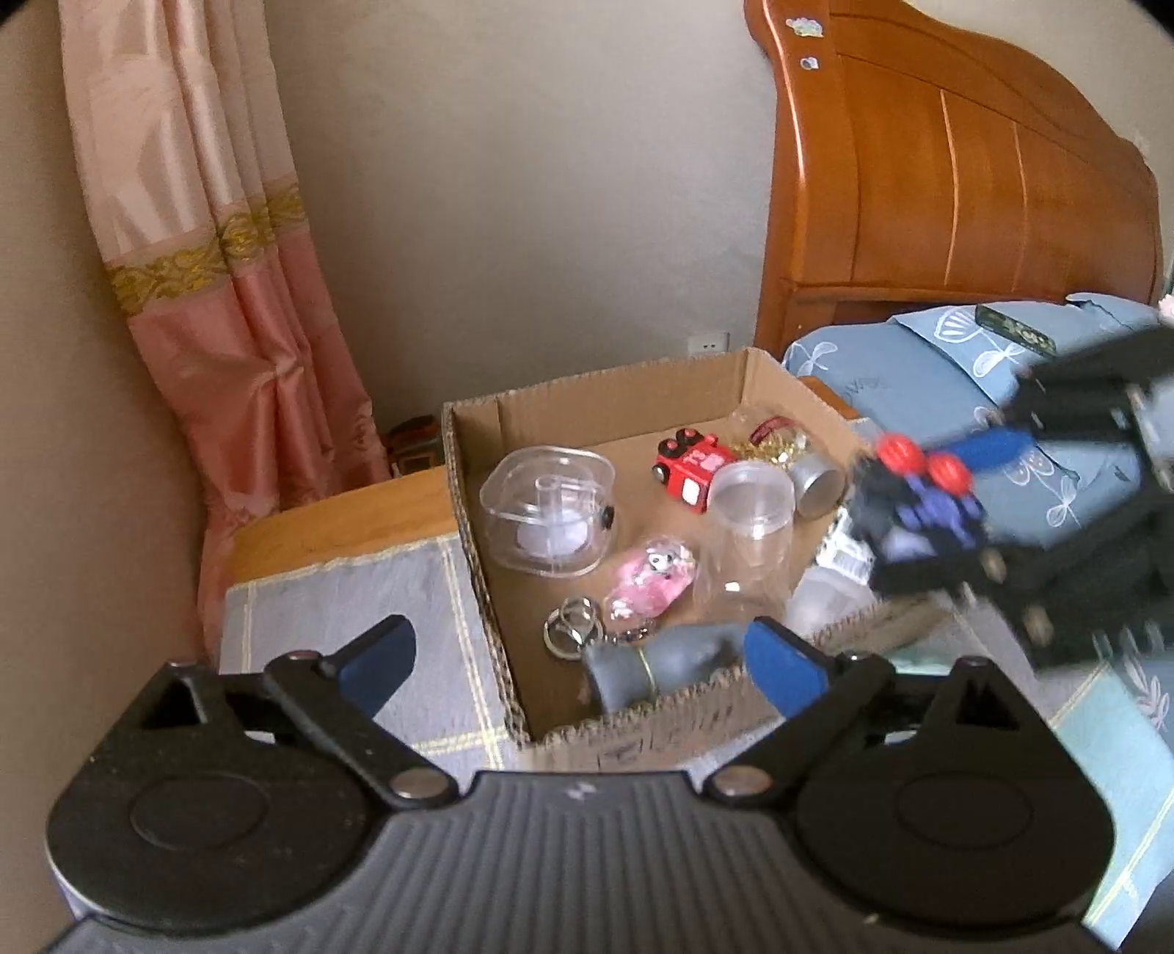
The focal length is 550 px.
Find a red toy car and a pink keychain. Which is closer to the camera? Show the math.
Red toy car: at (690, 467), depth ≈ 35.0 cm
Pink keychain: at (654, 580), depth ≈ 28.2 cm
Comparison: 28.2 < 35.0
Answer: pink keychain
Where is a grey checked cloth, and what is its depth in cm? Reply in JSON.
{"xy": [353, 610], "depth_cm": 31.4}
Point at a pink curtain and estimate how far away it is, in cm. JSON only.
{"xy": [221, 294], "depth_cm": 42.4}
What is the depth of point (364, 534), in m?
0.368
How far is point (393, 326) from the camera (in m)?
0.837
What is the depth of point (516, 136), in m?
0.688
